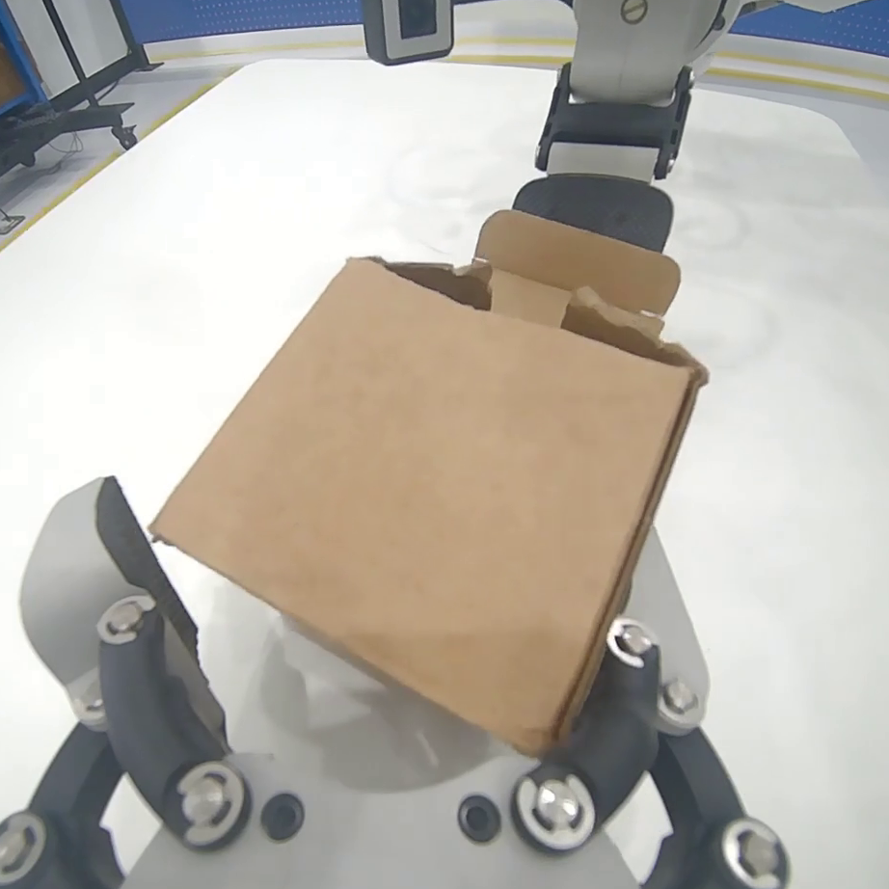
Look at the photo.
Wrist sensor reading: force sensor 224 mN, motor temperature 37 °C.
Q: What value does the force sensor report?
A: The force sensor reports 224 mN.
Q: How far away from the viewer does the carton @ x=431, y=498 sit?
A: 0.090 meters
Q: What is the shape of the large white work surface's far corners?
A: The far corners of the white work surface are rounded.
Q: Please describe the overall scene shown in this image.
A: A plain brown cardboard box with an open flap is positioned between the grey and black fingers of a gripper, above a large white surface. Another robotic gripper reaches towards the flap from the far side. In the background, there are yellow lines, a blue perforated panel and a dark wheeled stand.
Q: What's the actual width across the carton @ x=431, y=498?
A: 0.087 meters
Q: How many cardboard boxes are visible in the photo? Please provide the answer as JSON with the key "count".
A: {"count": 1}
